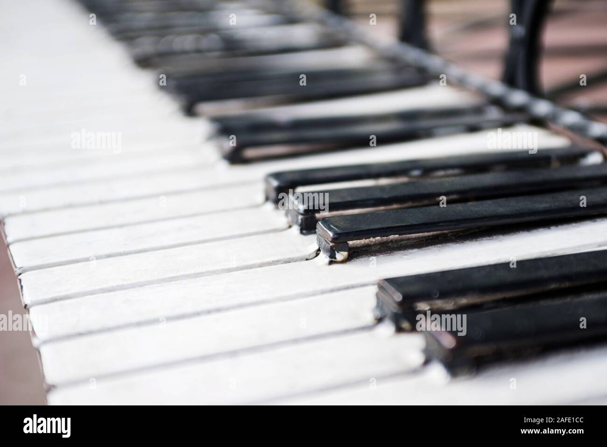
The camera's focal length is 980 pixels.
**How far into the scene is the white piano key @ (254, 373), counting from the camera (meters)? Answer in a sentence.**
Along the camera's viewing axis, the white piano key @ (254, 373) is 0.135 meters out.

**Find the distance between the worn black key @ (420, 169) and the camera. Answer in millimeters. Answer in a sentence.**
The range from the camera to the worn black key @ (420, 169) is 196 millimeters.

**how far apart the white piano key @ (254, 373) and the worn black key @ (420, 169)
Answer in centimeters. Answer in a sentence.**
The worn black key @ (420, 169) lies at a distance from the white piano key @ (254, 373) of about 7.4 centimeters.

